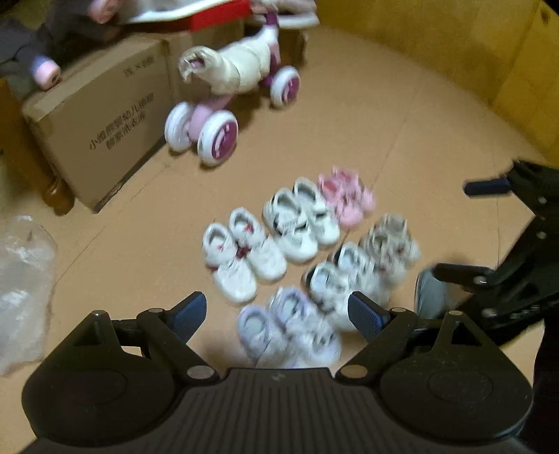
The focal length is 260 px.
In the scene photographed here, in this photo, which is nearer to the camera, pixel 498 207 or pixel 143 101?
pixel 143 101

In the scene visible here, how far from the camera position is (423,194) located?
68.5cm

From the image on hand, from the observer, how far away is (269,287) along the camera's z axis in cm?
50.5

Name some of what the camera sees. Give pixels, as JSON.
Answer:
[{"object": "yellow wall", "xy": [454, 38]}]

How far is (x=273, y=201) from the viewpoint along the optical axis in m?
0.531

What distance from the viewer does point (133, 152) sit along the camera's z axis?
585 mm

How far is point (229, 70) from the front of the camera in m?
0.473

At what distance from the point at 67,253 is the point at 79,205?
146 mm

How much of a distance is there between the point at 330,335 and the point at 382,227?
0.266 m

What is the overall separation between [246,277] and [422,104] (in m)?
1.150

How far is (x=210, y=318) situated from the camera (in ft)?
1.520

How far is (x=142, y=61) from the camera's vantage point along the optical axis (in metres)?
0.445

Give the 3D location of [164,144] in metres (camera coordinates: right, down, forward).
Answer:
(-0.329, -0.256, 0.681)

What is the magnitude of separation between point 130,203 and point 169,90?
31.3 cm

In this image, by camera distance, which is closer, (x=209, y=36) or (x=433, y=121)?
(x=209, y=36)

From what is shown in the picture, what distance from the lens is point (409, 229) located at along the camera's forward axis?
61.3 cm

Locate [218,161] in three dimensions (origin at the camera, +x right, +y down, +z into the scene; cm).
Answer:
(-14.8, -17.7, 62.5)

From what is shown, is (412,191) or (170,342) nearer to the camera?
(170,342)
